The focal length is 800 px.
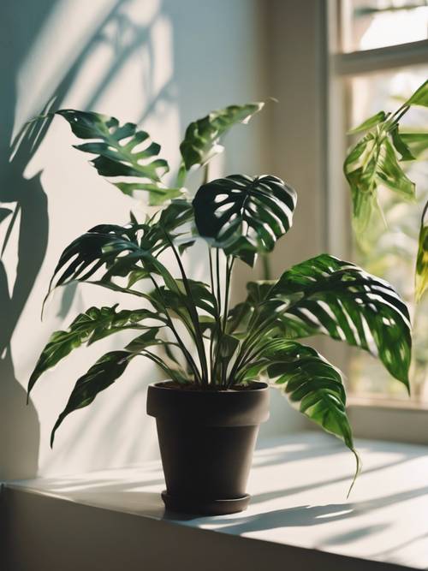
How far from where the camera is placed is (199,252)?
209cm

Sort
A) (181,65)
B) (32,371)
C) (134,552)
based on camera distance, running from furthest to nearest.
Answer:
(181,65)
(32,371)
(134,552)

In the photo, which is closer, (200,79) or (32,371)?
(32,371)

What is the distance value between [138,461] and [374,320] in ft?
2.71

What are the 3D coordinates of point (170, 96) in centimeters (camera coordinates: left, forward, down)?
(11, 202, -47)

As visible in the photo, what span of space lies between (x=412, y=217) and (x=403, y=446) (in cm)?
65

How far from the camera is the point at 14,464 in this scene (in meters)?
1.59

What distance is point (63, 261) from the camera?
1.31m

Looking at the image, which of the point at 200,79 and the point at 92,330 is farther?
the point at 200,79

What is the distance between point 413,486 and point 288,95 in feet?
4.16

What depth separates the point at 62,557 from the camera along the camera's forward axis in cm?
150

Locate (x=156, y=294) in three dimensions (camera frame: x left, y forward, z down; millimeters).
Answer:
(107, 1488, 16)

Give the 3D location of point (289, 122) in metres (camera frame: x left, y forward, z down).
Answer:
(-0.23, 2.42, -0.49)

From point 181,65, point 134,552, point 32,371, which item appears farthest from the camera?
point 181,65

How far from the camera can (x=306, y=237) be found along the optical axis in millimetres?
2402

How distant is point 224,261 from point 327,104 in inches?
23.7

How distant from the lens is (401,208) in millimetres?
2312

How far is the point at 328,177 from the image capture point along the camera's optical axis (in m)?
2.37

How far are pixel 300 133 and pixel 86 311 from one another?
42.2 inches

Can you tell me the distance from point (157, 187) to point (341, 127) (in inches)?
40.1

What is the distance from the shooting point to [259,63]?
94.5 inches

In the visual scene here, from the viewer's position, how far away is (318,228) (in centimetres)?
238

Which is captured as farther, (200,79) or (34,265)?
(200,79)
